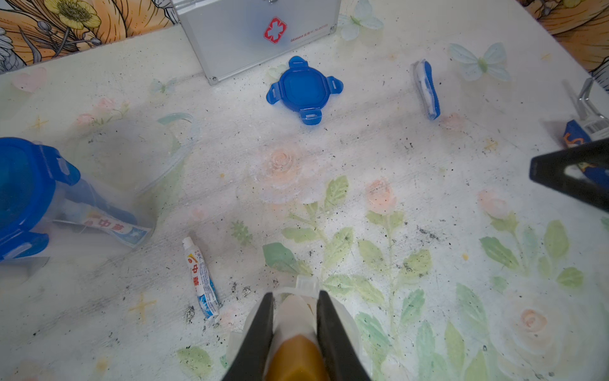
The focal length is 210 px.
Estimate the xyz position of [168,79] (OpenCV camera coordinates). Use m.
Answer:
(-0.223, -0.169, 0.368)

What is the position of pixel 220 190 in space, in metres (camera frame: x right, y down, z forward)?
(-0.111, 0.008, 0.307)

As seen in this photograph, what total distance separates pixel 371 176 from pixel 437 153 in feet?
0.37

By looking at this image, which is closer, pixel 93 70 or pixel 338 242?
pixel 338 242

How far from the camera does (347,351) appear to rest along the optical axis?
63mm

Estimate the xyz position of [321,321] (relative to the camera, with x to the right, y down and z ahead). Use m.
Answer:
(0.009, 0.047, 0.079)

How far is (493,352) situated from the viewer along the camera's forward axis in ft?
0.82

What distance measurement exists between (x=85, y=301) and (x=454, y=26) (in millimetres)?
725

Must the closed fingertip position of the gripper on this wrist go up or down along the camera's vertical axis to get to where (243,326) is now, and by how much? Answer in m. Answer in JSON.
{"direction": "down", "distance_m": 0.108}

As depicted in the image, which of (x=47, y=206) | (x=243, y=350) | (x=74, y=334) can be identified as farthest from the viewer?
(x=74, y=334)

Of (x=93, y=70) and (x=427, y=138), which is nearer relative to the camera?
(x=427, y=138)

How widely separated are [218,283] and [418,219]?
0.918 ft

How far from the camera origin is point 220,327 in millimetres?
254

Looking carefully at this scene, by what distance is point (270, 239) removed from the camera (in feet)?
0.94

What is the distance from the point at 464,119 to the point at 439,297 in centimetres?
26.6

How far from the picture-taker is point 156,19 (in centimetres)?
41.7

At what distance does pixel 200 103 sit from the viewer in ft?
1.16

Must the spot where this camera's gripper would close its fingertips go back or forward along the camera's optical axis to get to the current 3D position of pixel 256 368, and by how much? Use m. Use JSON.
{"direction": "back", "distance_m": 0.037}

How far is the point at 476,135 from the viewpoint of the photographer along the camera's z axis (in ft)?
1.12

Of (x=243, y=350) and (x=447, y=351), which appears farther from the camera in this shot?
(x=447, y=351)

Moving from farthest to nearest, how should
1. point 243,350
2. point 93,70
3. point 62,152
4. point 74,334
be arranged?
point 93,70
point 62,152
point 74,334
point 243,350

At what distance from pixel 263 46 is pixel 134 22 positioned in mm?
273

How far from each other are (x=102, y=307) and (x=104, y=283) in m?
0.03

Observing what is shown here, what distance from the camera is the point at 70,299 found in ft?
0.85

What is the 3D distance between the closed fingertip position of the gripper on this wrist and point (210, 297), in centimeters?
20.0

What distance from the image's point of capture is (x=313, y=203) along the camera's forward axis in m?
0.30

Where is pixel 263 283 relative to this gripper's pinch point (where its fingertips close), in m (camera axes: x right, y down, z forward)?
(-0.044, 0.067, 0.174)
